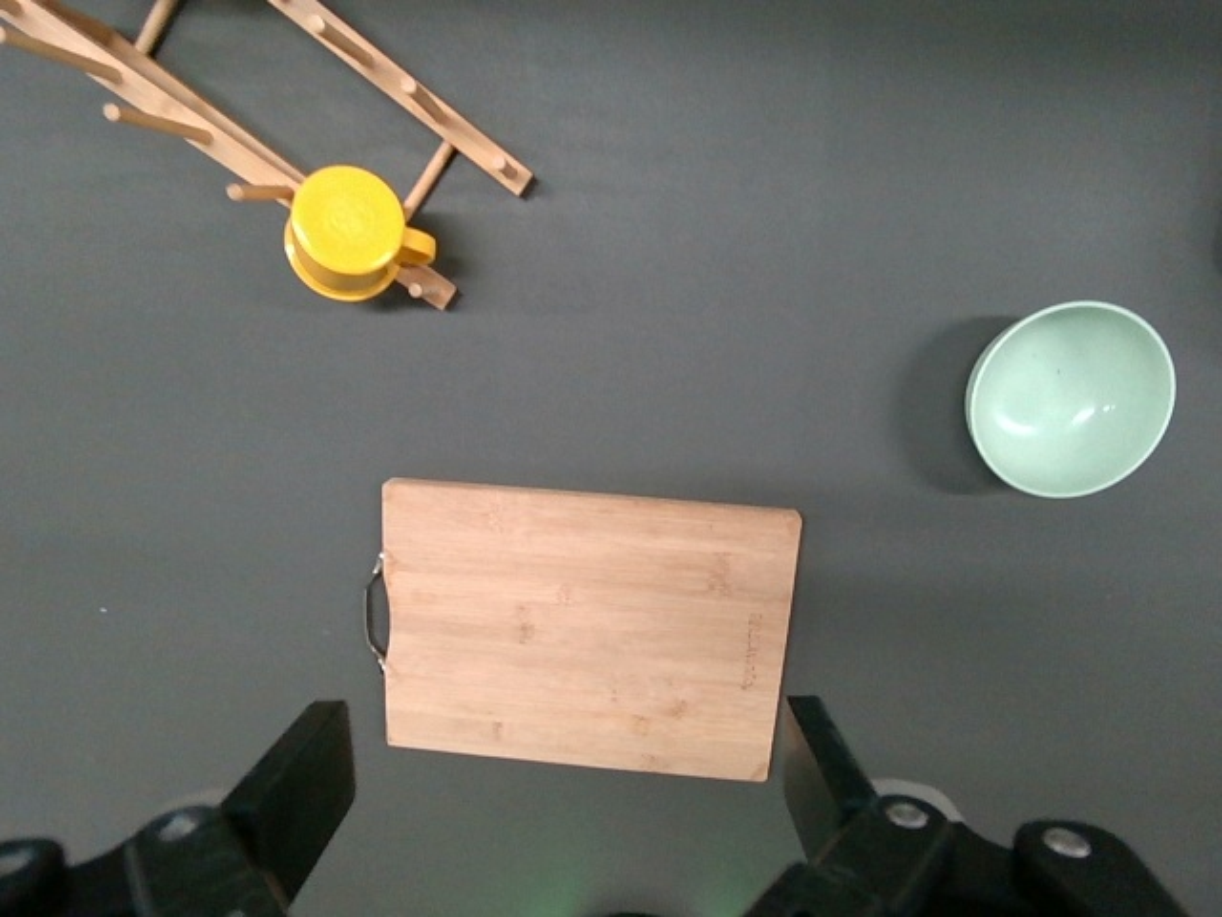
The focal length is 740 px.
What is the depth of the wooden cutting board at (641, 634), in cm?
60.7
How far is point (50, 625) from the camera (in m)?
0.644
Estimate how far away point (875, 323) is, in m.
0.547
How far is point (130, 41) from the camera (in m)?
0.531
